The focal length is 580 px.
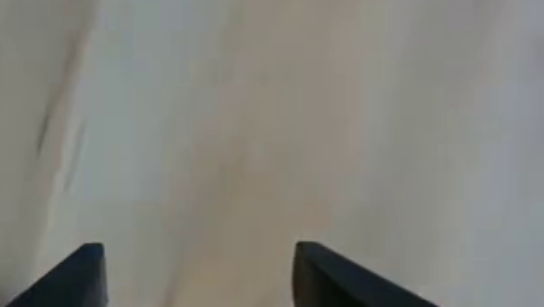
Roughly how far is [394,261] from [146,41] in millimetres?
106

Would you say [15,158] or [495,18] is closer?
[15,158]

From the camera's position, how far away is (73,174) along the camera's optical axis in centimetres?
18.0

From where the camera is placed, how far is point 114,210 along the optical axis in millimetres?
181

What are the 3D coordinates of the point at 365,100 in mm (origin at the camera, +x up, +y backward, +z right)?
(17, -194, 28)

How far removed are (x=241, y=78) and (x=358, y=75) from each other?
0.037m

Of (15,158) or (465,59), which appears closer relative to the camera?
(15,158)

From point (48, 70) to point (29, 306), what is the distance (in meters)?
0.125

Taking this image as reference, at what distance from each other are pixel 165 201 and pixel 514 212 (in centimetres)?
11.0

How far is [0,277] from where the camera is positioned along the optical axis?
0.175m

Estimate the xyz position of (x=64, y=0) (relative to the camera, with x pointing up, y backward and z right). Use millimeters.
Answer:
(50, -182, -68)

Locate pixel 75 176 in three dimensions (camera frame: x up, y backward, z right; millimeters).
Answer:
(-7, -180, -64)

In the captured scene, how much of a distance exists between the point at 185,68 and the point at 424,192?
8.6cm

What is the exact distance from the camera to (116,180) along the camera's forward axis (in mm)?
182

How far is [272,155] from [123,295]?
0.066 metres

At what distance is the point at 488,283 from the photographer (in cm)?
19.6

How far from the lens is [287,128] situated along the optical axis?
0.190 meters

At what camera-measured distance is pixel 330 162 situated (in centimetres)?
19.1

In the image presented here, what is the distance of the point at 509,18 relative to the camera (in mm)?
201

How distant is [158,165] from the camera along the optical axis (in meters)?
0.184
